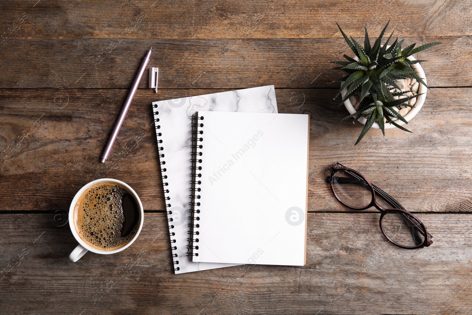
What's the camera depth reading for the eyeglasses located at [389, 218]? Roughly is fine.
414 millimeters

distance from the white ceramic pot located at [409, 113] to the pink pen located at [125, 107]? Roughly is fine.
320 millimeters

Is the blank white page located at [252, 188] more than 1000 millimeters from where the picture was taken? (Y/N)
N

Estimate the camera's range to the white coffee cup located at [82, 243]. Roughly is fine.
374 millimeters

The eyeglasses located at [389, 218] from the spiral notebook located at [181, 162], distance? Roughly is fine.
258 millimeters

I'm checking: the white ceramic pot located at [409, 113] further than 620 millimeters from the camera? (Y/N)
N

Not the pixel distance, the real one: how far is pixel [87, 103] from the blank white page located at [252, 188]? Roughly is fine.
224 millimeters

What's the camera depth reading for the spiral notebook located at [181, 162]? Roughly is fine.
415 millimeters

